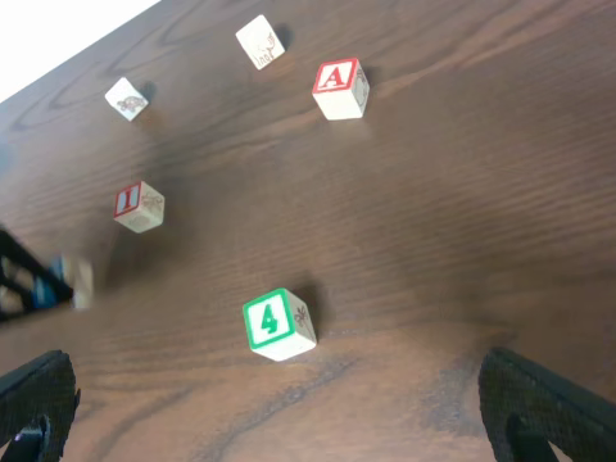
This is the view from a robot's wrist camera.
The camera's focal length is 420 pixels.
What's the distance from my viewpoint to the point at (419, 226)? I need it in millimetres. 258 millimeters.
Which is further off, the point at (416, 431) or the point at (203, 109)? The point at (203, 109).
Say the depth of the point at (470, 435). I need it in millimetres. 201 millimeters.
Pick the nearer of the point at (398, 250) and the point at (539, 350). The point at (539, 350).
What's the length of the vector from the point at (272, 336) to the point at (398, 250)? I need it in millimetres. 91 millimeters.
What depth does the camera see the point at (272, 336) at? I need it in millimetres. 231 millimeters.
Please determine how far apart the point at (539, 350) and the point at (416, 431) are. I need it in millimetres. 70 millimeters.
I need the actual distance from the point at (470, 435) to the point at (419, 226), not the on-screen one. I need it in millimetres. 114 millimeters.
